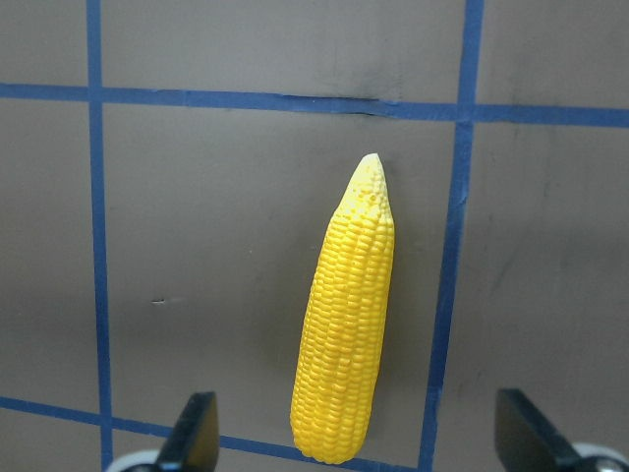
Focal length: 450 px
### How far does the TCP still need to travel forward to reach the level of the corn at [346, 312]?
Around 9.2 cm to go.

